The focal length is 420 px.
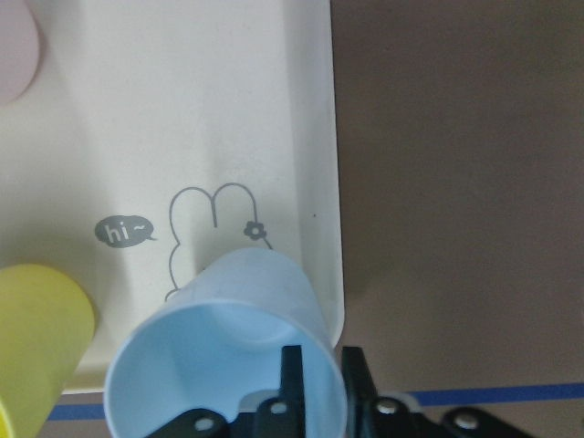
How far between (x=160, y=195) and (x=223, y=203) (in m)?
0.030

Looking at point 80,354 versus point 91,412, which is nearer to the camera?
point 80,354

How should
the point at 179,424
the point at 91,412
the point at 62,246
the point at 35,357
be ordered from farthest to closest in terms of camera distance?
the point at 91,412 > the point at 62,246 > the point at 35,357 > the point at 179,424

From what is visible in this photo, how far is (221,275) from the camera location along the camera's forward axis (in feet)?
0.568

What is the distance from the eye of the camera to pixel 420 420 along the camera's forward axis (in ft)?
0.352

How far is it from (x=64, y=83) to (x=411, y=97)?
0.155 m

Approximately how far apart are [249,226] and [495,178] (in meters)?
0.120

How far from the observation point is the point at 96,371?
0.737ft

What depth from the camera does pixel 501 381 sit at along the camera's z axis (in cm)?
23.1

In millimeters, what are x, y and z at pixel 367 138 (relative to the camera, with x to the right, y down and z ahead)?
(34, -38, 196)

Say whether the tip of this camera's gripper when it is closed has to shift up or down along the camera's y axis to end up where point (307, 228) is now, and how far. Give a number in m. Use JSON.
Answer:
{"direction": "up", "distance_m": 0.054}

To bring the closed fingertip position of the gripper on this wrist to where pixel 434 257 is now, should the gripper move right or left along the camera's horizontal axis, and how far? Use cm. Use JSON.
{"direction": "right", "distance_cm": 5.8}

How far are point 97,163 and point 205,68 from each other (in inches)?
2.65

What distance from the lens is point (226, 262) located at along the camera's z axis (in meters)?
0.194

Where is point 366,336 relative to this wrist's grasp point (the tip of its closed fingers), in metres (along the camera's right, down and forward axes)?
(0.026, 0.003, 0.063)

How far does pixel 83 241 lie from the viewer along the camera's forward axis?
20.7 cm

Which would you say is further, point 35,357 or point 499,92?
point 499,92

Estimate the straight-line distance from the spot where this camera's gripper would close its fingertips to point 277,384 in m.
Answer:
0.045

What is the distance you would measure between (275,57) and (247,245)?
3.48 inches

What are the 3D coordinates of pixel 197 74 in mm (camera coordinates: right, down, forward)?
(-43, -65, 187)

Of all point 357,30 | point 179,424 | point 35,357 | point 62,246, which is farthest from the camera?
point 62,246

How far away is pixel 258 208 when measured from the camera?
20.3 cm

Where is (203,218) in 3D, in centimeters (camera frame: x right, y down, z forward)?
(-4.4, -0.1, 20.5)

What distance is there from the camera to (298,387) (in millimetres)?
125

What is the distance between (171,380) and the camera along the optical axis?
181 millimetres

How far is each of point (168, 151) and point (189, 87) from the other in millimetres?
31
